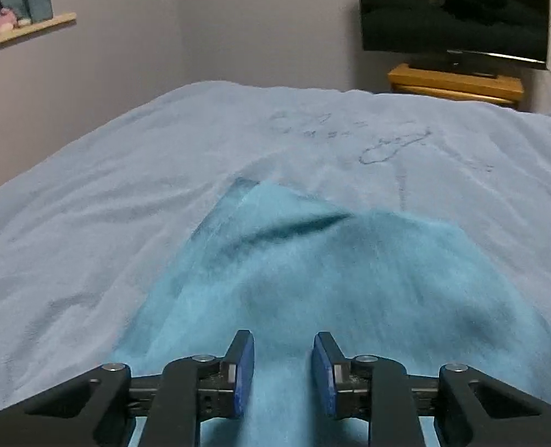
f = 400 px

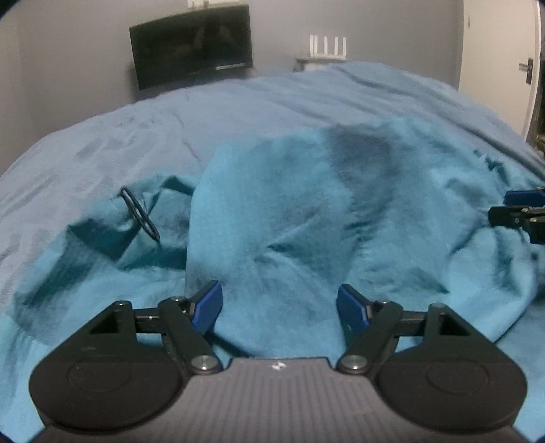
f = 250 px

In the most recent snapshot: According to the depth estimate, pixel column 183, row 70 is 142 cm from the camera.
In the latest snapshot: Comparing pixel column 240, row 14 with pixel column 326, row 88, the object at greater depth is pixel column 240, row 14.
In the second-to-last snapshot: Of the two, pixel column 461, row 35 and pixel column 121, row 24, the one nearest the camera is pixel column 461, row 35.
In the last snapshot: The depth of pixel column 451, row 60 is 175 cm.
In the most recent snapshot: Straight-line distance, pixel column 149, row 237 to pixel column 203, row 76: 181 cm.
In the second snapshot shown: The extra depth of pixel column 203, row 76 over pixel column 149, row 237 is 136 cm.
